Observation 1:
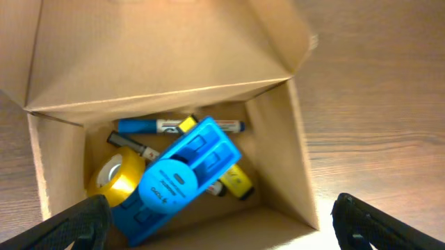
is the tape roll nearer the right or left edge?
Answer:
left
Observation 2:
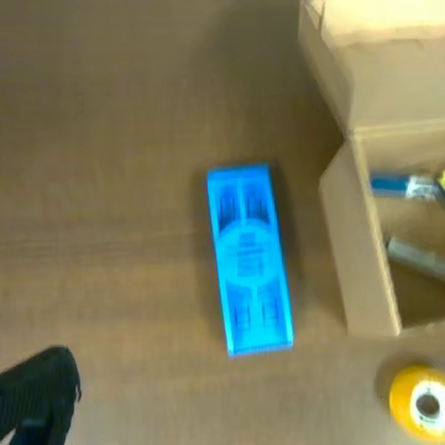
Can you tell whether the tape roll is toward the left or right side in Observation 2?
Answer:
right
